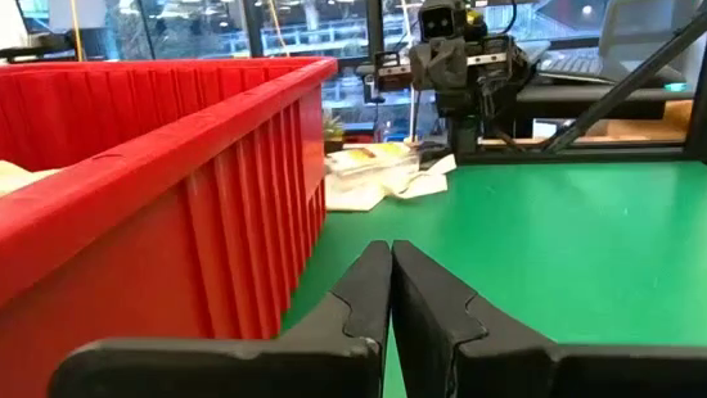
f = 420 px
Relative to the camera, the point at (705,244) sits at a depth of 0.447m.
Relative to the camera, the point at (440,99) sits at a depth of 0.712m.
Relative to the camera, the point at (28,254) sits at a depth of 0.086m.
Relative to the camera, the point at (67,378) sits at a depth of 0.036m.
